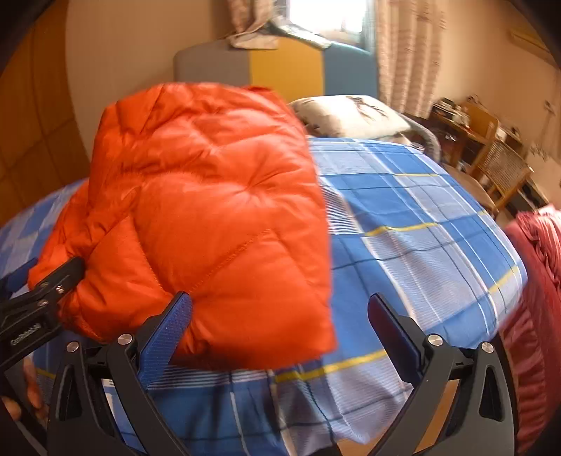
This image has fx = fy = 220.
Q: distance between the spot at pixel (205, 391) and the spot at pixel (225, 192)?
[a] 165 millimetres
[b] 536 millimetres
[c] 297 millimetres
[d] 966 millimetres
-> a
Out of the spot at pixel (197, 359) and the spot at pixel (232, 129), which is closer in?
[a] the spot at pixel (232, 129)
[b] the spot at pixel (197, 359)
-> b
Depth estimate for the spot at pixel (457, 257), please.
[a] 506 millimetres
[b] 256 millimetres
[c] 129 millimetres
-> b
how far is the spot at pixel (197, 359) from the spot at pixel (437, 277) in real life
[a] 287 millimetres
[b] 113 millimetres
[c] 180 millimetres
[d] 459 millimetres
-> a
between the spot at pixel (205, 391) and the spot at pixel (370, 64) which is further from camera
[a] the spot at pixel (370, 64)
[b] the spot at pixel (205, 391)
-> a
